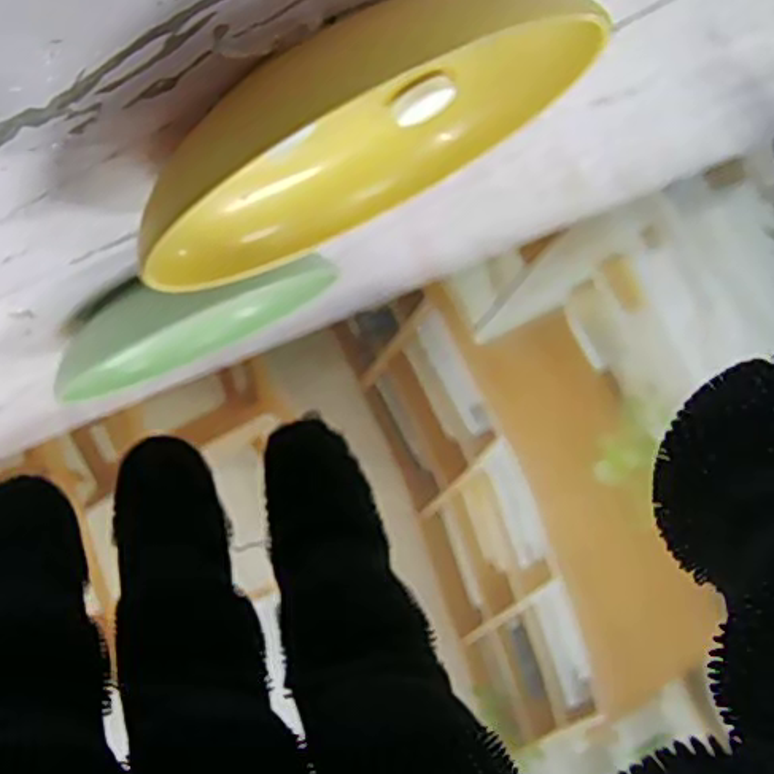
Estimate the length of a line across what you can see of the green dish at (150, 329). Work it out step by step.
Real size ≈ 8.1 cm
Edges: (60, 367), (313, 256)
Size in pixels = √((313 - 60)² + (367 - 256)²) = 276 px
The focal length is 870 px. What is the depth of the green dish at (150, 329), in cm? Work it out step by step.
Depth = focal length × real size / size in pixels = 870 × 8.1 / 276 = 25.5 cm
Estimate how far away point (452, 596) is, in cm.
70.0
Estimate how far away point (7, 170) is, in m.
0.14
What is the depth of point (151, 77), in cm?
13.6
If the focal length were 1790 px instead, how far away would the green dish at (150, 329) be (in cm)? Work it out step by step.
Depth = focal length × real size / size in pixels = 1790 × 8.1 / 276 = 52.5 cm
